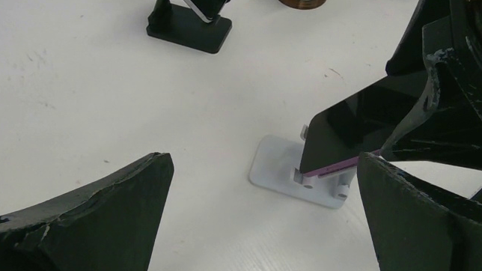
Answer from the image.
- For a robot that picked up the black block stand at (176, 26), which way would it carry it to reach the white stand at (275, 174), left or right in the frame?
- right
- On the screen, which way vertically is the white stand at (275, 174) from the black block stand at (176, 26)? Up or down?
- down
